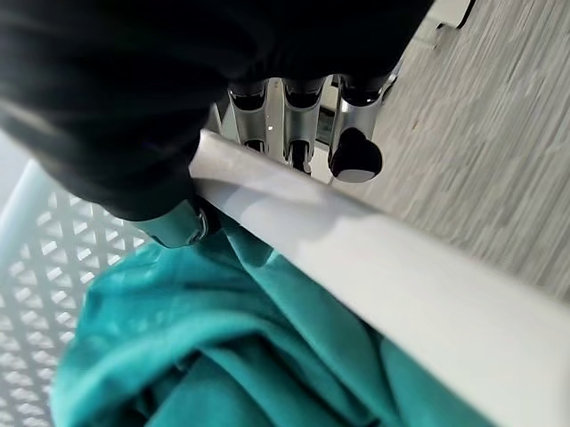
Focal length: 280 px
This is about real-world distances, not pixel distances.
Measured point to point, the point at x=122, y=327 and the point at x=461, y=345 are 5 inches apart.
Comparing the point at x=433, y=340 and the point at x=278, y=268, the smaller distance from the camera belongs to the point at x=433, y=340.
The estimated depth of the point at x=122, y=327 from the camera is 5 inches.
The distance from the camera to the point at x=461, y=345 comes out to 3 inches.
